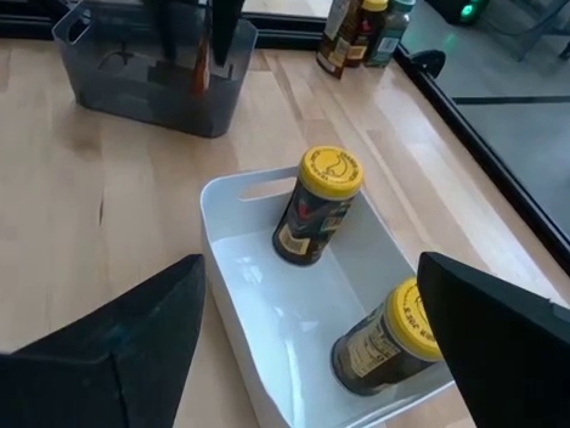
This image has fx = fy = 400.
Suppose I flip the picture like a mirror. Where does the thin orange strip land relative to the jars: right or left? -> right
If objects in the photo were listed from top to bottom, which of the thin orange strip or the jars would come earlier? -> the thin orange strip
If a cursor moved straight across the picture from right to left, would it pass the thin orange strip before the jars? -> no
If each object's y is its pixel distance from the top edge of the image, which is nearer zero, the thin orange strip or the jars? -> the thin orange strip
